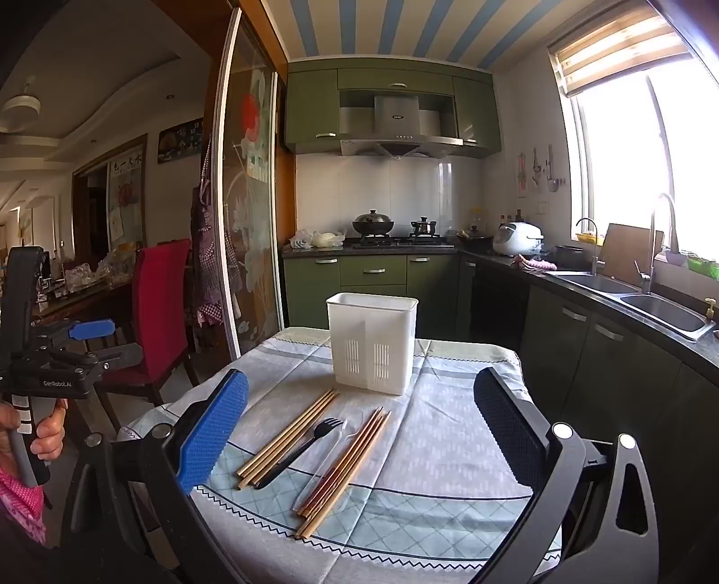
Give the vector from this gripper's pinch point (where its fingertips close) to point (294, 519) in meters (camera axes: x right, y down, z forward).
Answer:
(-0.068, 0.201, 0.090)

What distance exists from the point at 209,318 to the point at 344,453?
53.48 inches

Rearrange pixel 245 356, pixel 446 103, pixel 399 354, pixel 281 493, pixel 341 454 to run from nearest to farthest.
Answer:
pixel 281 493 < pixel 341 454 < pixel 399 354 < pixel 245 356 < pixel 446 103

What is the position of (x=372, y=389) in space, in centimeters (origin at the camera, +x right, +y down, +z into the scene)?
(2.6, 16.2, 46.3)

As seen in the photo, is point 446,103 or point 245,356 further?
point 446,103

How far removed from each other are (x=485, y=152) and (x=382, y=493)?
8.165ft

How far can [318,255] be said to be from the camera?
188.6 centimetres

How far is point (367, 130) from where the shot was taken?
2.12 meters

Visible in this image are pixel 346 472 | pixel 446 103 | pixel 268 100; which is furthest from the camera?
pixel 446 103

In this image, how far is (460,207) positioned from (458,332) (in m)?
1.16

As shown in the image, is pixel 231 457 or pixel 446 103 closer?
pixel 231 457

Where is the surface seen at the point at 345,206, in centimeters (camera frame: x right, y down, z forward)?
(-10.3, -78.1, 231.0)

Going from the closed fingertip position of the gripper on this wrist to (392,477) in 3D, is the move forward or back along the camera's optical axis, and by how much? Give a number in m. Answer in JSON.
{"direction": "forward", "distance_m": 0.149}

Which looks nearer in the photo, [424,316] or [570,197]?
[570,197]

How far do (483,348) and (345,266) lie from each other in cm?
141.1

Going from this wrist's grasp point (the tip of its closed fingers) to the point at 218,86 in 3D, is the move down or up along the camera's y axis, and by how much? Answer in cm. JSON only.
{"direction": "up", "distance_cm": 89.8}

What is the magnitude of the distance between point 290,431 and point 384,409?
0.493ft

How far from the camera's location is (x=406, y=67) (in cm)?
162.1

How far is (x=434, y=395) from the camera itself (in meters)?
0.43

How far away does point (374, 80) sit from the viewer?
5.457ft

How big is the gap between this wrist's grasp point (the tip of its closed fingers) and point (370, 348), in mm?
313

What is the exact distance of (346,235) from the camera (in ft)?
7.69

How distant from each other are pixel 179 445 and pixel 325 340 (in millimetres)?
616

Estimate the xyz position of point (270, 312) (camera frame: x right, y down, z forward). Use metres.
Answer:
(-0.549, 0.100, 1.700)

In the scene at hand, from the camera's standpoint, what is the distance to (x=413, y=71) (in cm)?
163.3

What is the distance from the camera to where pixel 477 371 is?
495 millimetres

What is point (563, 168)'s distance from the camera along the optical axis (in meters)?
1.24
